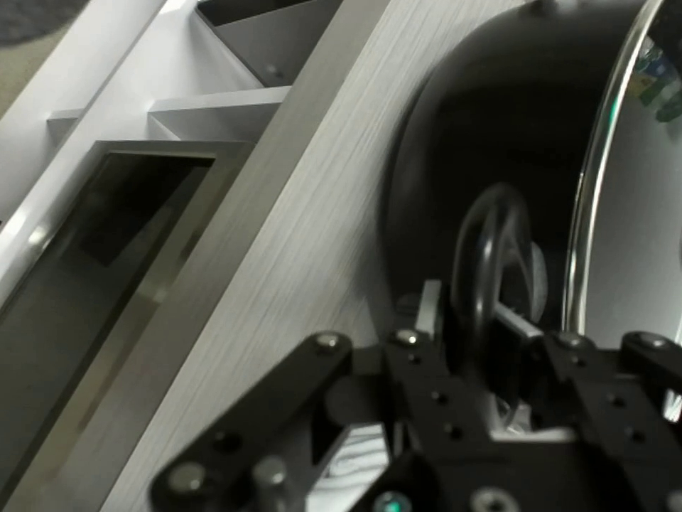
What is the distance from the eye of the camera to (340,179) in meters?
0.252

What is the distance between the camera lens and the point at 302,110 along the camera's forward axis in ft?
0.822

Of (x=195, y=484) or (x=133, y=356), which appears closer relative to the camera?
(x=195, y=484)

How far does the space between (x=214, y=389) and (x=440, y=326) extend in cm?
11.4

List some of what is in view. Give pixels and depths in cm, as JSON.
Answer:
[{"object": "black pot", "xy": [501, 135], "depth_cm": 21.2}, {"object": "loop handle", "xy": [472, 274], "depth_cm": 14.6}]

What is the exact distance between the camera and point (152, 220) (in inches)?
14.54

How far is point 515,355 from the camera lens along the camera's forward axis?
0.139 m

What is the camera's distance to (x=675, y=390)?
0.113 m

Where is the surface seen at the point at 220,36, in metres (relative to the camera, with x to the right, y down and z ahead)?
(-0.133, -0.243, 0.581)

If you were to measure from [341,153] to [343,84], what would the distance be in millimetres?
32

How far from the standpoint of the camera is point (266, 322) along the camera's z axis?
23.4 centimetres

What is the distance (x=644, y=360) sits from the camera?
12.0cm

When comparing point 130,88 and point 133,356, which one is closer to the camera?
point 133,356

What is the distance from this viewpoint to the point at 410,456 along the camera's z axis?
0.282 ft

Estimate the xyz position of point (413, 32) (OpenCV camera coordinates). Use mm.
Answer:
(38, -116, 271)

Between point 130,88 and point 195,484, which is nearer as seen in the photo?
point 195,484

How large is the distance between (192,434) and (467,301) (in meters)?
0.134

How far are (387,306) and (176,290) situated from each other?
115 mm
